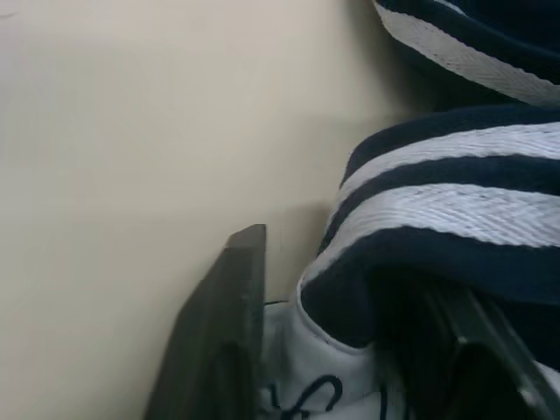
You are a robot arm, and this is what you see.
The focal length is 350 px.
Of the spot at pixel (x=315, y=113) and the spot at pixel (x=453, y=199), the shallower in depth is the spot at pixel (x=453, y=199).
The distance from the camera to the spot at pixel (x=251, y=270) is 6.9 cm.
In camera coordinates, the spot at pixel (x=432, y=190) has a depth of 6.5 cm.
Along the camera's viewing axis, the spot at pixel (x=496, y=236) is 6.0 cm out.
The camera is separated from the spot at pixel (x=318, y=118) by 13.2 cm.
